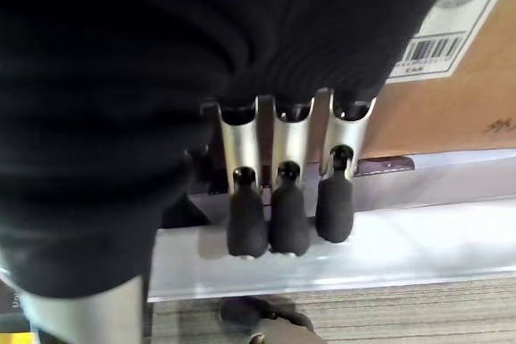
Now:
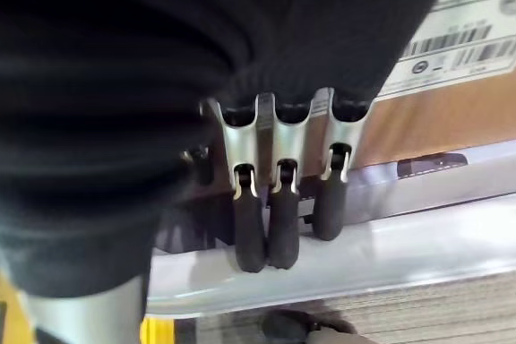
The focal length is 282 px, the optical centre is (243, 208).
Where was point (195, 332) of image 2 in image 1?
[152, 316]
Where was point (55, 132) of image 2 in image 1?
on the gripper
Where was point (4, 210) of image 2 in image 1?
on the gripper
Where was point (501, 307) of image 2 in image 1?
[450, 313]
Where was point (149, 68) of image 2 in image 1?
on the gripper
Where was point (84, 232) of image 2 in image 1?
on the gripper
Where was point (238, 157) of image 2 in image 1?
moved
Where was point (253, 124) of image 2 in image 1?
on the gripper
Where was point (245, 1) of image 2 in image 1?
on the gripper
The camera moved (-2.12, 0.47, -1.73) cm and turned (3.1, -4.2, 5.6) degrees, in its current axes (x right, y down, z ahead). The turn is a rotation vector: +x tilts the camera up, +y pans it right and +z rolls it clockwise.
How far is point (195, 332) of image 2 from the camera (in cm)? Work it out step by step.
Match in image 1: (152, 316)
Lens distortion: small
Corrected for the turn = (152, 316) rotated by (-3.1, 4.2, -5.6) degrees = (184, 339)
Parallax in x = 184 − 195 = -11 px
Pixels from centre = 184 − 243 = -59 px
Depth = (focal length × move right − pixels from centre × move ahead) / parallax = (282 × (-2.12) − (-59) × (-1.73)) / (-11) = (-597.84 − 102.07) / (-11) = -699.91 / (-11) = 63.6 cm
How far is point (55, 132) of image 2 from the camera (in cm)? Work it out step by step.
Match in image 1: it moves with the camera, so can't triangulate
Depth by eye ≈ 5.0 cm
